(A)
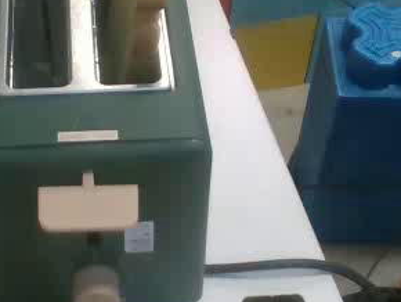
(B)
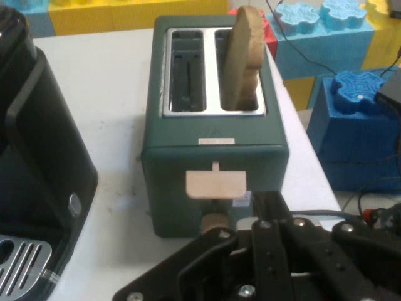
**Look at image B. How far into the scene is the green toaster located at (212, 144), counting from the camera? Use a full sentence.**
The green toaster located at (212, 144) sits 31.9 centimetres from the camera.

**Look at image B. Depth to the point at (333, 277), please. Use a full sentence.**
The distance between the lens and the point at (333, 277) is 10.2 centimetres.

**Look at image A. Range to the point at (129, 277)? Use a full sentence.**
Seen from the camera, the point at (129, 277) lies at a depth of 49.2 centimetres.

